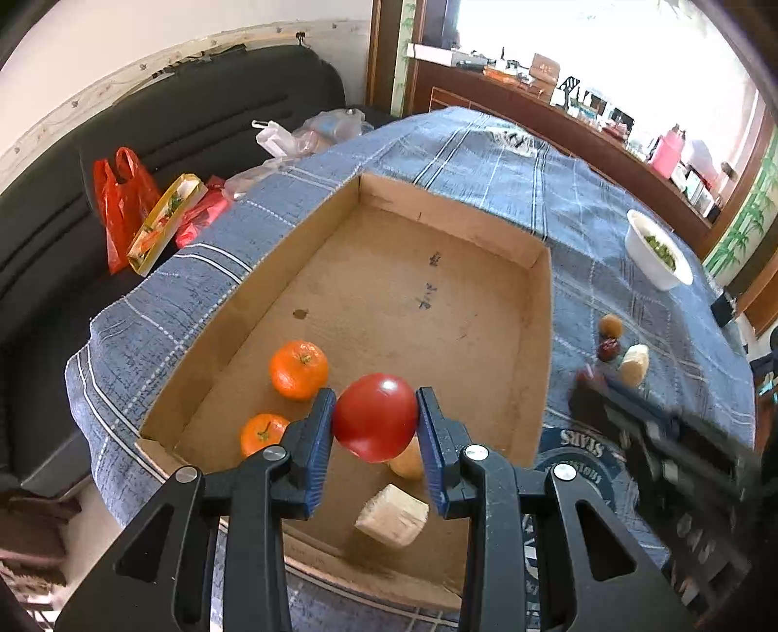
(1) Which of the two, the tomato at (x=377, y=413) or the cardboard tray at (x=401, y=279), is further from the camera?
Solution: The cardboard tray sits farther back.
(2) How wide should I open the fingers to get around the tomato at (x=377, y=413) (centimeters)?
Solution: 3.1 cm
